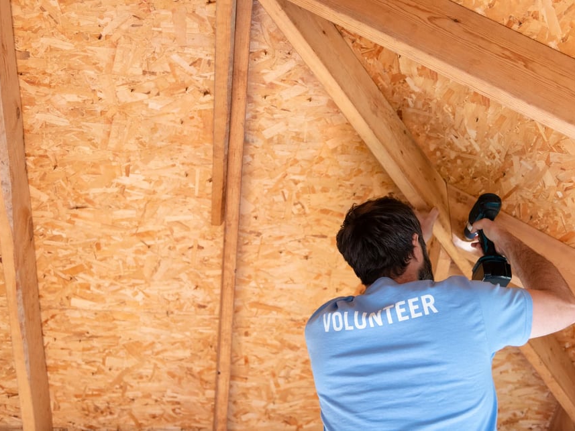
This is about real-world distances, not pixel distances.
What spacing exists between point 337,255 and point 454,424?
5.39 feet

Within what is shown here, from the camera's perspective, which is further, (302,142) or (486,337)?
(302,142)

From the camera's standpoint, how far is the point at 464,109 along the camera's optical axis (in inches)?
98.1

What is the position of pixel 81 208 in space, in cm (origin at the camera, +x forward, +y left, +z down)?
(318, 108, -4)

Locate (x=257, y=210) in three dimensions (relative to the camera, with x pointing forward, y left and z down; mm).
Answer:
(3177, 155, -25)

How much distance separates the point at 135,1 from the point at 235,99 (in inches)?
24.0

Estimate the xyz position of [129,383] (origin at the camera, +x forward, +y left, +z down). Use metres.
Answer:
(3.73, 0.97, 1.04)

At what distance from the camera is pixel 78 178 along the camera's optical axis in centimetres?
310

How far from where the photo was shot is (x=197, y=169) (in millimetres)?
3063

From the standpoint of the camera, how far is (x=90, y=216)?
320 centimetres

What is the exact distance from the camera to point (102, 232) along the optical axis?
3246 millimetres

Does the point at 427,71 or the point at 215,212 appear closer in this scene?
the point at 427,71

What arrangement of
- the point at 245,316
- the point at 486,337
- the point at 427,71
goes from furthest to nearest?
the point at 245,316, the point at 427,71, the point at 486,337

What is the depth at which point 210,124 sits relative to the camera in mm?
2933

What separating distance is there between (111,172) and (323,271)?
1.25 m

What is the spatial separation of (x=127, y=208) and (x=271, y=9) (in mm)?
1337

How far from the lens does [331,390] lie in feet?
6.17

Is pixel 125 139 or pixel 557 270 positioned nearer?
pixel 557 270

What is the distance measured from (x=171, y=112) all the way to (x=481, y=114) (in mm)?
1431

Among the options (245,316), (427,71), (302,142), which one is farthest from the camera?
(245,316)

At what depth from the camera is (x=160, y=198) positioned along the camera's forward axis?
3.15 meters

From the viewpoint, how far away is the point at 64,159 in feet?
9.99

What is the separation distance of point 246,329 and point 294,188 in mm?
976
